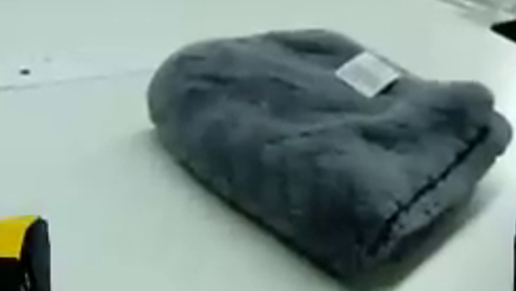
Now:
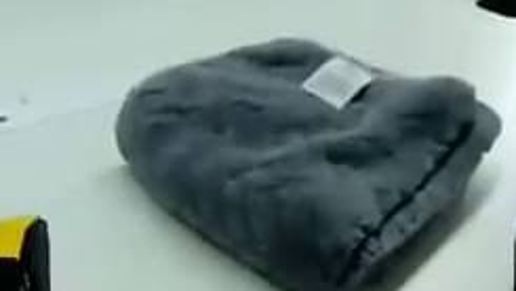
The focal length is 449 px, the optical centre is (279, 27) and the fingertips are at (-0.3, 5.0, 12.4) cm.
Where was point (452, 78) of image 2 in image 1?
[474, 83]
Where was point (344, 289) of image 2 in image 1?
[373, 260]
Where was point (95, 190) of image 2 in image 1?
[119, 154]
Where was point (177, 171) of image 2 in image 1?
[212, 137]
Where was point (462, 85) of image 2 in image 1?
[483, 91]
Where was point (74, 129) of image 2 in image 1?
[98, 94]
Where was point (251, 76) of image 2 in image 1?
[286, 59]
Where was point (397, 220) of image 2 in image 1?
[423, 201]
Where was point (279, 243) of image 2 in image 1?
[314, 209]
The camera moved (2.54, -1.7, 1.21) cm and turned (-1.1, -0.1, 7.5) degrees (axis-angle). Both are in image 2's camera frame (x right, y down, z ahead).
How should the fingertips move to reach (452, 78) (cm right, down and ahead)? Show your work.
Same point in image 1: (474, 83)
Lens distortion: significant, but it mostly cancels in the depth
Without the rotation = (474, 83) rotated by (1.1, 0.1, -7.5) degrees = (480, 48)
Shift in y = 48 − 78 = -30 px
Pixels from centre = 48 − 27 = 21 px
Depth = (focal length × move down − pixels from centre × move ahead) / shift = (449 × (-1.7) − 21 × 1.21) / (-30) = (-763.3 − 25.41) / (-30) = -788.71 / (-30) = 26.3 cm
Right of the camera ≈ 10.8 cm
Down from the camera ≈ 3.2 cm
From the fingertips = (right, down, depth) − fingertips = (10.8, 3.2, 26.3) − (-0.3, 5.0, 12.4) = (11.1, -1.8, 13.9) cm
If I closed now, would that point be between the fingertips? no
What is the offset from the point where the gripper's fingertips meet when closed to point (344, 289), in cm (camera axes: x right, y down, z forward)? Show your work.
Same point in image 1: (373, 260)
Lens distortion: too large to triangulate
Depth ≈ 15.6 cm
Right of the camera ≈ 2.6 cm
Down from the camera ≈ 10.5 cm
From the fingertips = (right, down, depth) − fingertips = (2.6, 10.5, 15.6) − (-0.3, 5.0, 12.4) = (2.9, 5.5, 3.2) cm
If I closed now, would that point be between the fingertips? no
